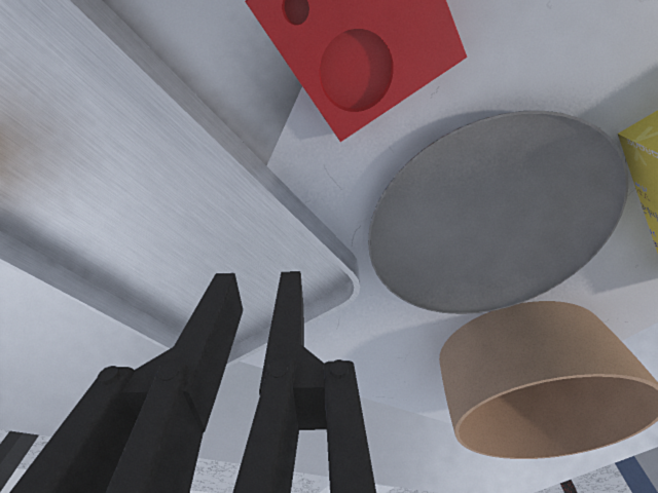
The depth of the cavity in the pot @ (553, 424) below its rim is 5.4 cm.
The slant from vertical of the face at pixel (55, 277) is 0 deg.
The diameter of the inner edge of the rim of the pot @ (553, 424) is 12.4 cm.
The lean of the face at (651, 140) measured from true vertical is 0 deg.
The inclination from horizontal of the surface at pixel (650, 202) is 90 deg.
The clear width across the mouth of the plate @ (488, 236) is 13.0 cm.
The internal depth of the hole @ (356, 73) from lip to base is 0.6 cm.
